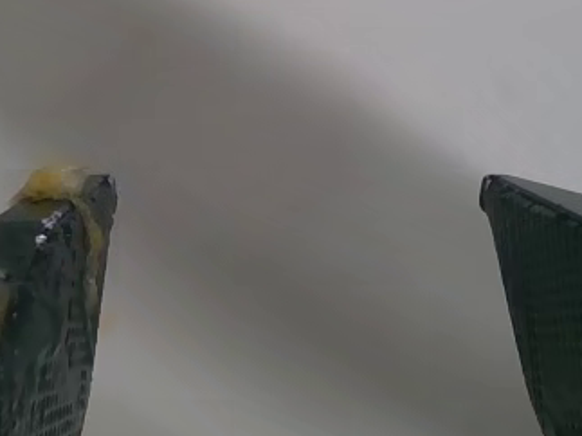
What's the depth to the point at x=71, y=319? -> 8.0 centimeters.
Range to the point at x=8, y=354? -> 6.2 centimeters.
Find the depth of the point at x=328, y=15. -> 22.5 centimeters.
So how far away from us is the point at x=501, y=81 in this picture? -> 23.2 centimeters.
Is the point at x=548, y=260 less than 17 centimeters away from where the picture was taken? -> Yes.
